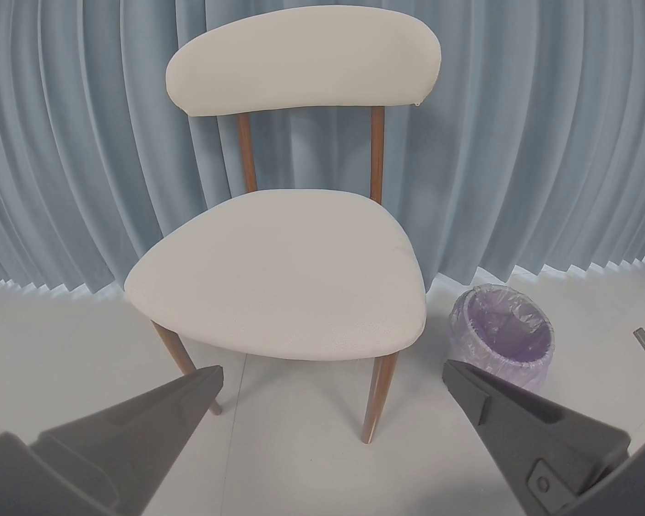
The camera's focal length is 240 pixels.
(1) Camera distance of the surface at (139, 286)?
A: 13.8 centimeters
B: 50.2 centimeters
C: 26.3 centimeters
Solution: C
(2) ok so the surface at (513, 200) and the surface at (398, 87), which one is further away from the camera in this shot
A: the surface at (513, 200)
B: the surface at (398, 87)
Solution: A
(3) Please identify which of the surface at (221, 133) and the surface at (286, 220) is nearest the camera.
A: the surface at (221, 133)
B: the surface at (286, 220)
Solution: B
(4) Can you tell if the surface at (456, 77) is closer to the camera than the surface at (127, 165)?
A: No
B: Yes
Solution: B
(5) Now find how far the surface at (127, 165) is from the surface at (221, 133).
A: 46.9 centimeters
B: 23.1 centimeters
C: 32.9 centimeters
D: 16.2 centimeters
Solution: C
(6) How far off is the surface at (139, 286) from the surface at (513, 200)?
A: 98.8 centimeters
B: 57.4 centimeters
Solution: A
